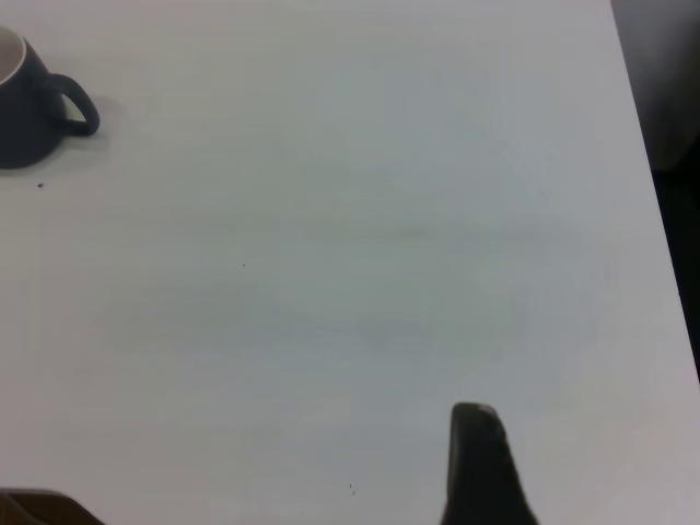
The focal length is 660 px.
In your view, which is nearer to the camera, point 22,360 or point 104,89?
point 22,360

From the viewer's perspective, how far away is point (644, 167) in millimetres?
585

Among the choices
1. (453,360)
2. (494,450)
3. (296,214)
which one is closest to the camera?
(494,450)

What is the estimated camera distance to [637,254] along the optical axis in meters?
0.541

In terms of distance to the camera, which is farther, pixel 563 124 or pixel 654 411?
pixel 563 124

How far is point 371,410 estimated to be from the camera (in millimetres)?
474

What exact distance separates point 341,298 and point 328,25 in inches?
11.91

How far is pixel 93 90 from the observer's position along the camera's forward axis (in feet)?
2.023

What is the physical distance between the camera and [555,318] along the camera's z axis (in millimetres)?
512

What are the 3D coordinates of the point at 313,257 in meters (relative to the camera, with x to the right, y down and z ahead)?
(-0.025, -0.009, 0.535)

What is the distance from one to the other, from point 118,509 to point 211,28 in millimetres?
451

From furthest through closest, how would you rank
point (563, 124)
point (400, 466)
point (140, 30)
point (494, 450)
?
point (140, 30), point (563, 124), point (400, 466), point (494, 450)

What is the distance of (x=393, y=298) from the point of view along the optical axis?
51.9cm

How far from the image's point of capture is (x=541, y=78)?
63.5 cm

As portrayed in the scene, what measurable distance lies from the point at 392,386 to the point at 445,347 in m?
0.052

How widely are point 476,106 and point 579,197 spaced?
0.418 ft

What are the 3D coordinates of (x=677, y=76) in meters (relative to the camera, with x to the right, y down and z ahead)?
(0.512, -0.296, 1.031)

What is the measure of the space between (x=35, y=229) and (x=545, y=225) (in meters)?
0.416

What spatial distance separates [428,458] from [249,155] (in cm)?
29.7

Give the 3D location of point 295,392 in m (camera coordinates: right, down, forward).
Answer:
(-0.035, 0.090, 0.480)

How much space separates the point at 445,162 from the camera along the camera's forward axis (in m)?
0.584

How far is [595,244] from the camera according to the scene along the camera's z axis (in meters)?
0.545
